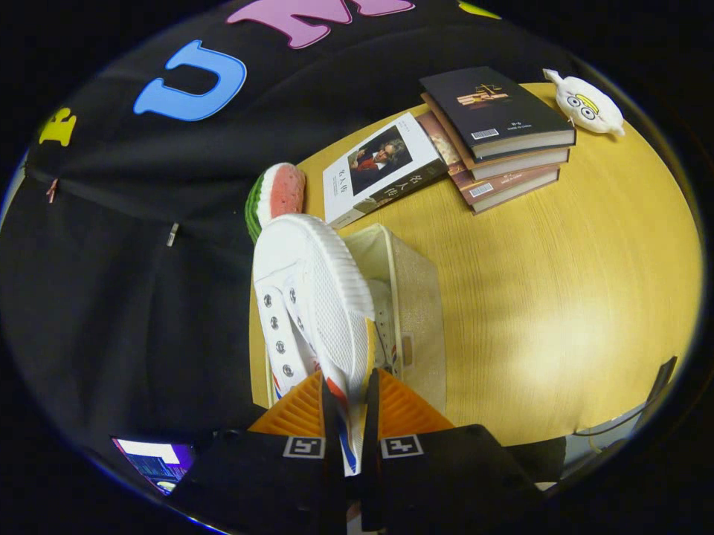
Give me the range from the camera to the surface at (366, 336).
4.9 inches
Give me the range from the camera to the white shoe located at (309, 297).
4.9 inches
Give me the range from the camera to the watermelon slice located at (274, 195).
21.8 inches
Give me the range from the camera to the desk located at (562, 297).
9.7 inches
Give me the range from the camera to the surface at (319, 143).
29.4 inches
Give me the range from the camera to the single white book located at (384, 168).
16.4 inches
